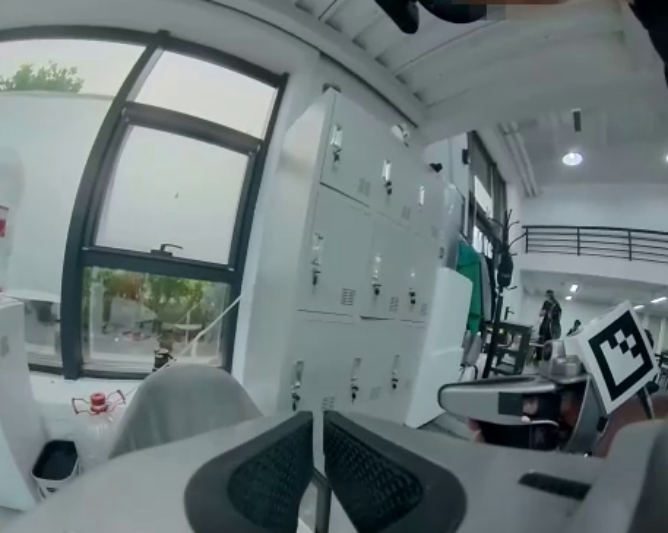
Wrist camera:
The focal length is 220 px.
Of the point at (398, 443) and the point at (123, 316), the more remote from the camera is the point at (123, 316).
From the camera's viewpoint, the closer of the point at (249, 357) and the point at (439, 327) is the point at (249, 357).
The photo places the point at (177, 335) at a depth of 1135 mm.
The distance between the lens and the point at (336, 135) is 843 mm.
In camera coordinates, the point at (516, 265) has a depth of 5605 mm.
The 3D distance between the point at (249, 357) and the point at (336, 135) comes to 1059 mm.
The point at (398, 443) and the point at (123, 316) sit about 1527 mm from each other.
